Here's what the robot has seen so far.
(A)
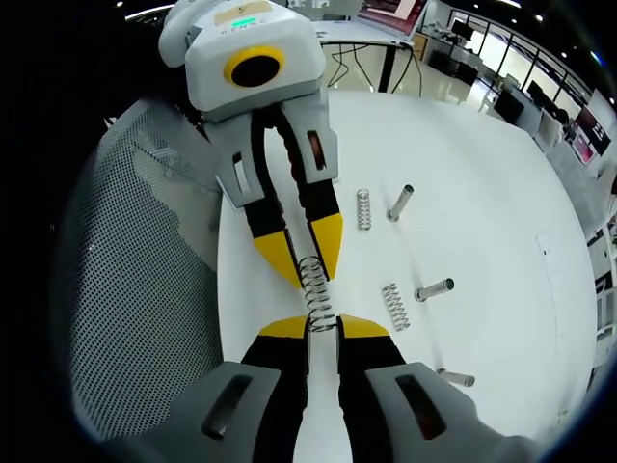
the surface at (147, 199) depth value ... 164mm
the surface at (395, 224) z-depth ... 245mm
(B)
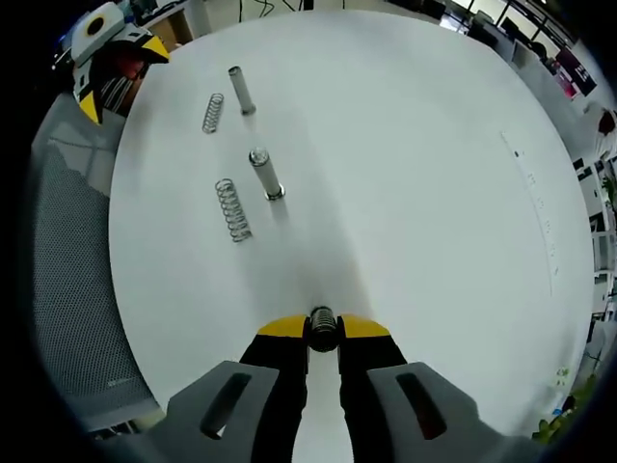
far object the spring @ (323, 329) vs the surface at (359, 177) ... the surface at (359, 177)
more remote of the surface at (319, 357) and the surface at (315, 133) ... the surface at (315, 133)
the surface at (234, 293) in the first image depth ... 205mm
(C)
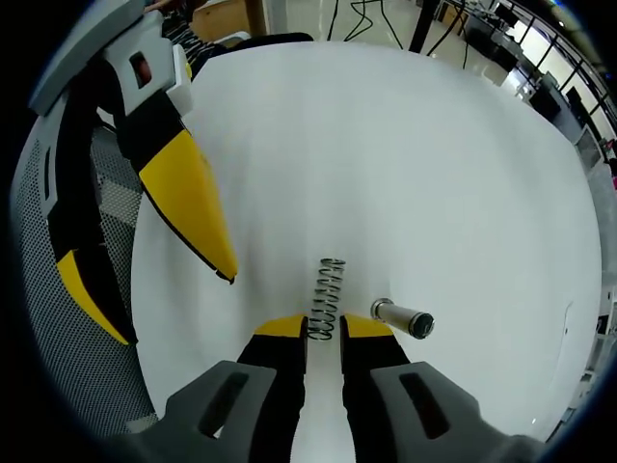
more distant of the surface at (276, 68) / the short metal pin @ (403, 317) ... the surface at (276, 68)
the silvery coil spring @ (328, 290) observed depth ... 128mm
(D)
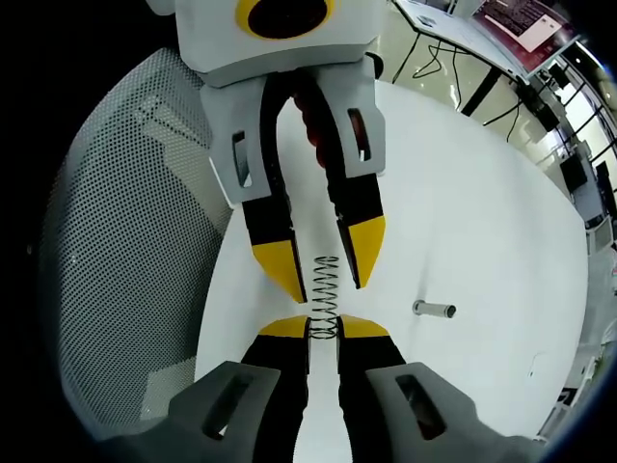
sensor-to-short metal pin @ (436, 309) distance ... 147mm
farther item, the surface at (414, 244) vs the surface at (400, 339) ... the surface at (414, 244)
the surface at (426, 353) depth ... 172mm
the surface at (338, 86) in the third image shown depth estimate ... 183mm
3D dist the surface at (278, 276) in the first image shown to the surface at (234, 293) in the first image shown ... 53mm
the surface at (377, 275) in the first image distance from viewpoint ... 215mm
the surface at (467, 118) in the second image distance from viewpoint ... 195mm
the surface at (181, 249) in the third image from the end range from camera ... 150mm
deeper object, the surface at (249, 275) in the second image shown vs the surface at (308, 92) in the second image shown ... the surface at (308, 92) in the second image shown
